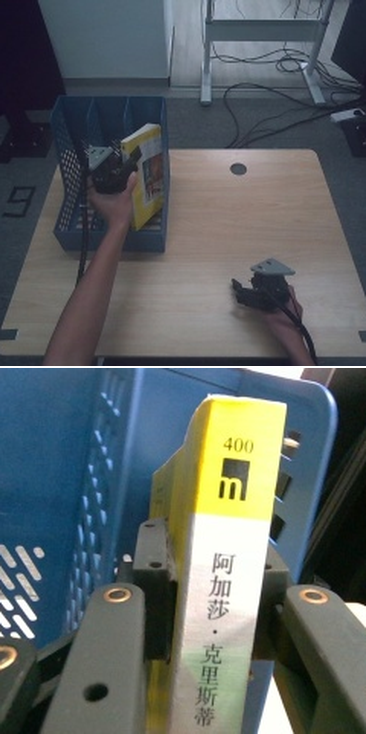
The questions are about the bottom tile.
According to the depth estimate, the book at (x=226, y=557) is 75 mm from the camera.
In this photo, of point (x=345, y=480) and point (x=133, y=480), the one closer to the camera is point (x=133, y=480).
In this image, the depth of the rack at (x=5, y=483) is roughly 184 mm.
